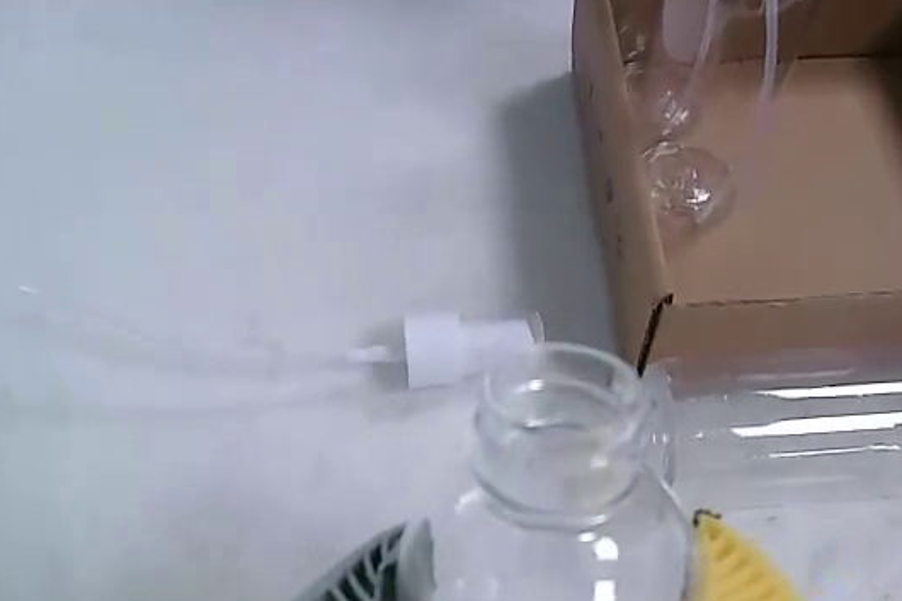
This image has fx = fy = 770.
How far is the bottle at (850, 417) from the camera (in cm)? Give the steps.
True size ≈ 4.4 cm
Edge pixels: (847, 352), (855, 500)
Apparent size = sqrt((855 - 847)^2 + (500 - 352)^2) = 148 px
Distance = focal length * true size / apparent size = 770 * 4.4 / 148 = 22.9 cm
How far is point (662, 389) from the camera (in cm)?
22.9
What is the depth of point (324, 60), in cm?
31.9
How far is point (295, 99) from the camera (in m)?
0.307
